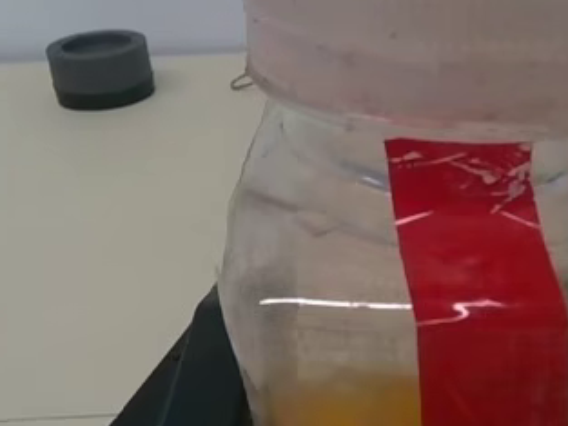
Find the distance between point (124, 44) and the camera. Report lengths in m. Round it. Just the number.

0.48

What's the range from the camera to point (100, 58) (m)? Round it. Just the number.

0.45

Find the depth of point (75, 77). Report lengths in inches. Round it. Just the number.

18

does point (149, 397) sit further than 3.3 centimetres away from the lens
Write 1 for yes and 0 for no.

1

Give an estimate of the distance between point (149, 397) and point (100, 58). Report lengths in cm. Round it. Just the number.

41

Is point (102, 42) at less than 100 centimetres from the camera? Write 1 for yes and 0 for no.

1

